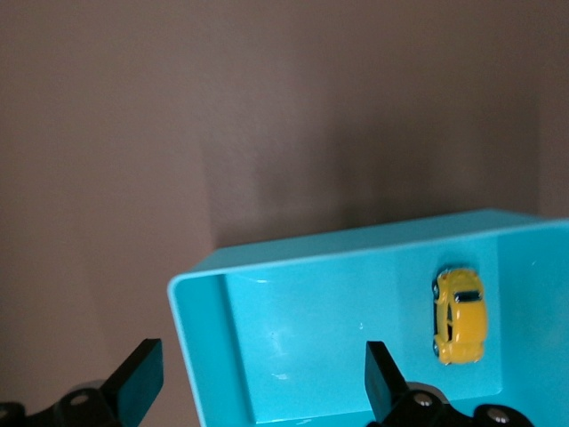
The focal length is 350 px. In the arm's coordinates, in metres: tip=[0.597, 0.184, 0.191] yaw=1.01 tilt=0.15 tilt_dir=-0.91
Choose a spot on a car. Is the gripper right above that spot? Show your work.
Car: pixel (460, 313)
Going straight down, the gripper lands at: (282, 256)
Error right in the picture ≈ 0.170 m
Error up in the picture ≈ -0.073 m
Picture right, in the arm's axes = (cos(yaw), sin(yaw)) = (cos(1.01), sin(1.01)) = (0.532, 0.847)
Picture up, in the arm's axes = (-sin(yaw), cos(yaw)) = (-0.847, 0.532)
Move = error right × picture right + error up × picture up = 0.170 × (0.532, 0.847) + (-0.073) × (-0.847, 0.532) = (0.152, 0.105) m
New position = tip + move = (0.597, 0.184) + (0.152, 0.105) = (0.749, 0.289) m
Length of the move = √(0.152² + 0.105²) = 0.185 m
Lined up (within 0.02 m)? 0.185 ≥ 0.02, so no
